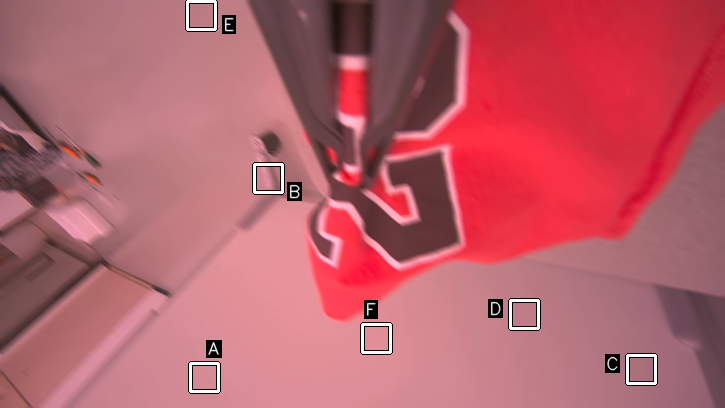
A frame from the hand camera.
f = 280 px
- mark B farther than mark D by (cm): 33.9
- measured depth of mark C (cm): 41.3
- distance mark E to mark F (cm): 86.3
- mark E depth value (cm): 69.3
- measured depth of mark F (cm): 50.8
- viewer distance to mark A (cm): 49.1
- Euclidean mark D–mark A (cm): 58.9
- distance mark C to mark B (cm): 90.9
